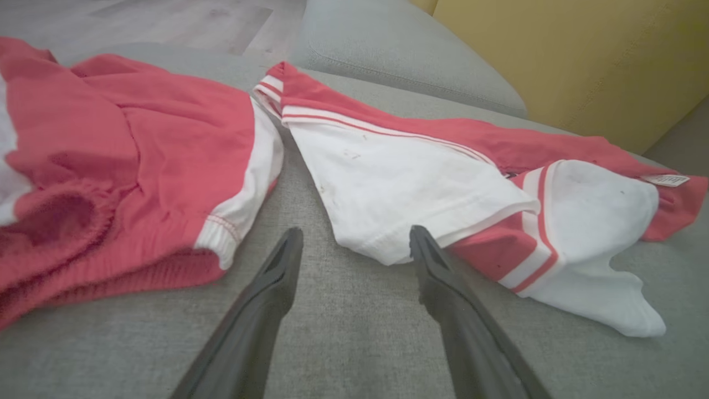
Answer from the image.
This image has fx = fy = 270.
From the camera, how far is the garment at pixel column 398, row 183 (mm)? 153
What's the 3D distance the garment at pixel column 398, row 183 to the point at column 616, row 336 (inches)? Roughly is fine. 7
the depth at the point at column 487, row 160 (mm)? 183
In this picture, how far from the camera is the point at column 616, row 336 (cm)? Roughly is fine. 16
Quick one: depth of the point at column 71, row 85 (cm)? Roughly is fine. 17
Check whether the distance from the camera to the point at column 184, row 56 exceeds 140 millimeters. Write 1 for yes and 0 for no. 1
